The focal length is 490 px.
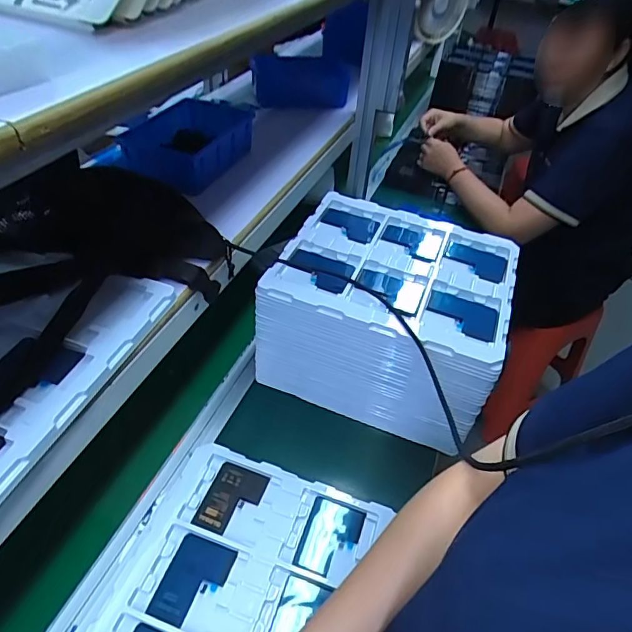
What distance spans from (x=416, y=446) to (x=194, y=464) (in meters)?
0.31

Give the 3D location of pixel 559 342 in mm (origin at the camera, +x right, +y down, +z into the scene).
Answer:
(665, 72, 1328)

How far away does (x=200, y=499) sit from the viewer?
606mm

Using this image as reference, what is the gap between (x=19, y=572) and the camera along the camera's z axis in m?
0.72

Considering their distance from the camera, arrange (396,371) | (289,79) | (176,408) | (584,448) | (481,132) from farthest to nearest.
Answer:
(481,132) → (289,79) → (176,408) → (396,371) → (584,448)

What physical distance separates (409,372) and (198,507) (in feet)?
1.02

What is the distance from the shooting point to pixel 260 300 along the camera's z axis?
641mm

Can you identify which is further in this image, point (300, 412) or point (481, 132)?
point (481, 132)

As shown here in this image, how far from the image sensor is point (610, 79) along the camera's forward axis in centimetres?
96.5

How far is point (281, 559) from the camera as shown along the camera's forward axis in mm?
559

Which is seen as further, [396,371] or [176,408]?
[176,408]

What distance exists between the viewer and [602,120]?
1006 mm

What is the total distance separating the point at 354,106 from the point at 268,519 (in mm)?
817

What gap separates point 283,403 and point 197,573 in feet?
0.88

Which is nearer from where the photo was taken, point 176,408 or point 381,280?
point 381,280

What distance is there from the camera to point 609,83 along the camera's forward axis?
973 millimetres

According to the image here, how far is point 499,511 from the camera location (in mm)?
259

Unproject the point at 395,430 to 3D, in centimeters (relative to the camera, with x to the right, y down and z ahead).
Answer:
(11.5, 16.5, 70.1)

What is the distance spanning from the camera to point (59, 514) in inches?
29.61

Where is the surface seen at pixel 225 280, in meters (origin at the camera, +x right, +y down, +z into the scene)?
(-0.121, -0.047, 0.648)

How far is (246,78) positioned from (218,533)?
2.898 feet

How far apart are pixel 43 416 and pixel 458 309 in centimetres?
48.6

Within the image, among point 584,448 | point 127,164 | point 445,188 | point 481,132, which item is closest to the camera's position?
point 584,448
